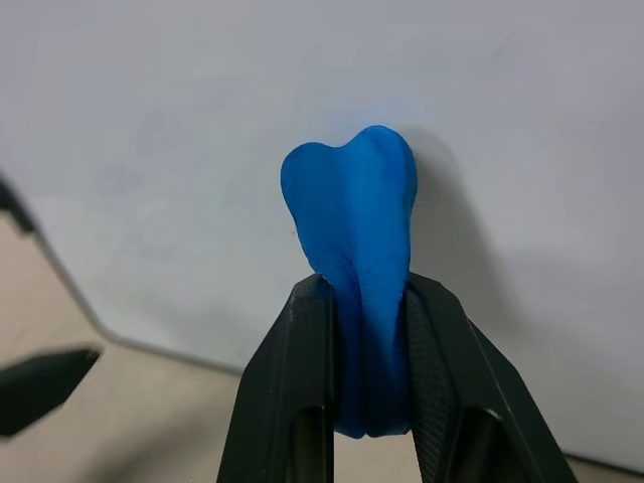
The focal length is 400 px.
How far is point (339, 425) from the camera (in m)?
0.076
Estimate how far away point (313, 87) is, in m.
0.101
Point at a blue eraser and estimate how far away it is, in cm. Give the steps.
Location: (349, 193)
Endpoints: (341, 146), (406, 431)
Apparent size = sqrt((406 - 341)^2 + (431 - 146)^2) = 292 px
True size: about 6.2 cm
Distance from the camera = focal length * true size / apparent size = 400 * 6.2 / 292 = 8.5 cm
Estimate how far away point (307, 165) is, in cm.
9.4
